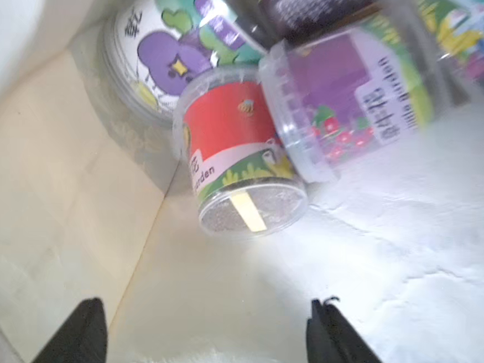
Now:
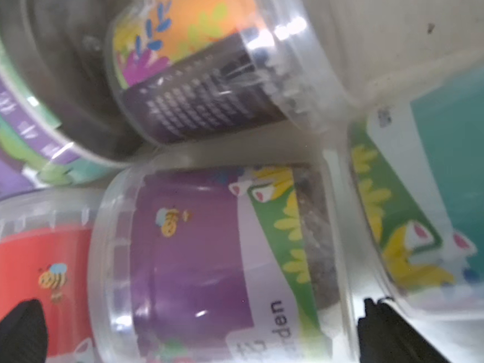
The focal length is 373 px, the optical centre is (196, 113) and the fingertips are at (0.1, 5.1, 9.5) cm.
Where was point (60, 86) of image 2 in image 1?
[232, 1]
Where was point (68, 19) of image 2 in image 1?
out of view
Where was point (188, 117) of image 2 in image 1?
[301, 9]
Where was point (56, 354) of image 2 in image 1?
[255, 142]
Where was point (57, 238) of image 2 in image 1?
[244, 86]
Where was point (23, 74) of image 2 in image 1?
out of view
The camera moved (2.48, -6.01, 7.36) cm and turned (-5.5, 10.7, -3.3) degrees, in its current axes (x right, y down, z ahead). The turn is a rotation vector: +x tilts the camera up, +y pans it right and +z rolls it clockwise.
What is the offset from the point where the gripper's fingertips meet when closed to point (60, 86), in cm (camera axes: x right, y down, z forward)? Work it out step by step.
Match in image 1: (232, 1)
Lens distortion: small, but non-square pixels can throw off triangulation
Depth by eye ≈ 10.9 cm
Right of the camera = (x - centre x) · depth / focal length = (60 - 196) · 10.9 / 373 = -4.0 cm
Down from the camera = (y - centre y) · depth / focal length = (86 - 113) · 10.9 / 373 = -0.8 cm
From the fingertips = (right, down, depth) - fingertips = (-4.0, -0.8, 10.9) - (0.1, 5.1, 9.5) = (-4.1, -5.9, 1.4) cm
Is that point where the fingertips would close? no
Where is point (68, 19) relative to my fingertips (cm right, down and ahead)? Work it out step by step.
Match in image 1: out of view, so can't triangulate
Depth by eye ≈ 12.0 cm
Right of the camera ≈ -4.1 cm
Down from the camera ≈ -2.8 cm
From the fingertips = (right, down, depth) - fingertips = (-4.1, -2.8, 12.0) - (0.1, 5.1, 9.5) = (-4.2, -7.9, 2.5) cm
Is that point where the fingertips would close? no
